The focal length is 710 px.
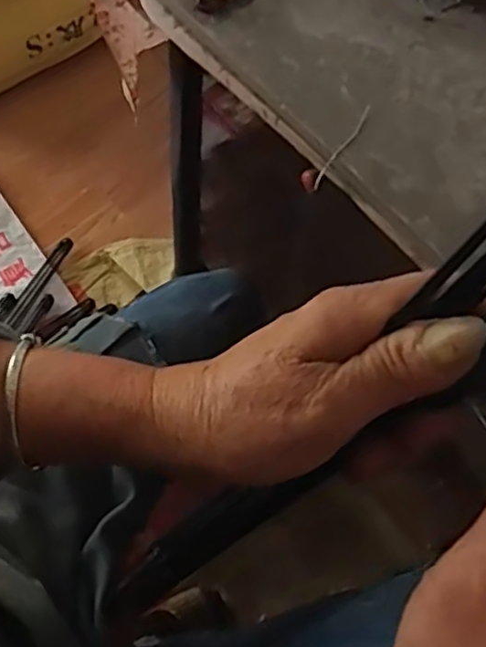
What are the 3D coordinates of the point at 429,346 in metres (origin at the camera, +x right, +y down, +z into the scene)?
(0.059, 0.007, 0.241)

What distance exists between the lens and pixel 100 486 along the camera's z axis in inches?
19.30

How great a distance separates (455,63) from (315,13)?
8.3cm

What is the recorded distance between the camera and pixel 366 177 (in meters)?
0.379

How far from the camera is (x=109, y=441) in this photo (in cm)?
26.6

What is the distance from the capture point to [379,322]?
0.249 m

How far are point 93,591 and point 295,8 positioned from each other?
377mm

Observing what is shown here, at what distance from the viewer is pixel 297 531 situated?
3.380 feet

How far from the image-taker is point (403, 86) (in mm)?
399

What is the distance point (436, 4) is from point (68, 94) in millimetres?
1040

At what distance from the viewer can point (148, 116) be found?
4.271ft

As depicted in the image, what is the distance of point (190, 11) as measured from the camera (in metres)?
0.407

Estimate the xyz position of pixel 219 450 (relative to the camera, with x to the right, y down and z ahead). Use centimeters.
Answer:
(-0.9, 4.4, 24.9)

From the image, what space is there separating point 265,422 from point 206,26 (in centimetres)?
26.3

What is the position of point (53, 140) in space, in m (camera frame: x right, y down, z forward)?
(-0.361, -0.346, 1.296)

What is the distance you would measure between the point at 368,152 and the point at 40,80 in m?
1.105

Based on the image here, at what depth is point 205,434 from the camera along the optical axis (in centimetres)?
25.1
